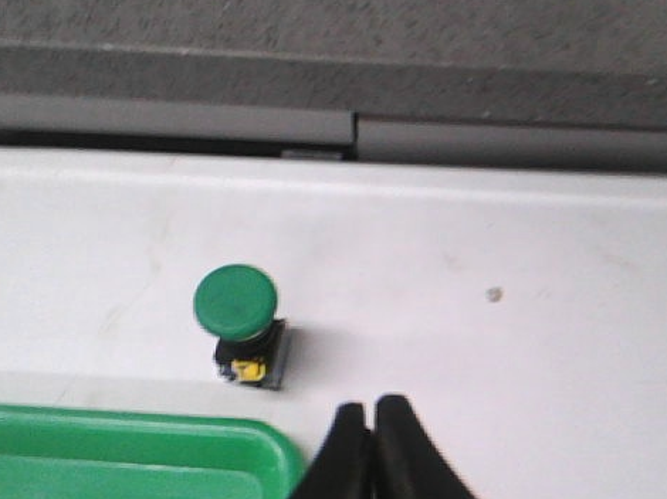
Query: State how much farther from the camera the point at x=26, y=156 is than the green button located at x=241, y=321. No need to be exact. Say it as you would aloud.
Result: six inches
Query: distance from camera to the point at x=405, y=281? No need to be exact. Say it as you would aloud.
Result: sixteen inches
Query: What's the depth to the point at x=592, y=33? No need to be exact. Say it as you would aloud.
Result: fifteen inches
